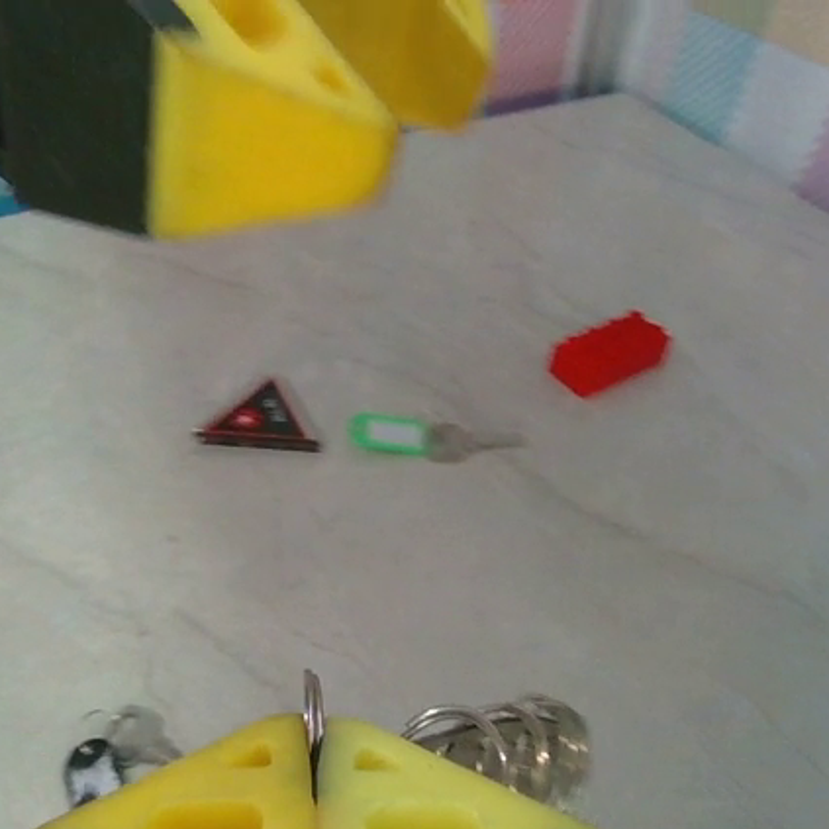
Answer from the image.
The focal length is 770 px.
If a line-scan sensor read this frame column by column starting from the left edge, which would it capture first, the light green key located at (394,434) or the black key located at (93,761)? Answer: the black key
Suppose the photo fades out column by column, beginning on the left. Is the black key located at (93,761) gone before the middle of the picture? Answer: yes
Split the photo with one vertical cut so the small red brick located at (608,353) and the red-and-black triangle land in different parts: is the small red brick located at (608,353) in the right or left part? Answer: right
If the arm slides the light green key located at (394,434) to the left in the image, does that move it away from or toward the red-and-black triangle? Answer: toward
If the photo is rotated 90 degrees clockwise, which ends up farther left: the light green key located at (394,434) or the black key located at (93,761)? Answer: the black key
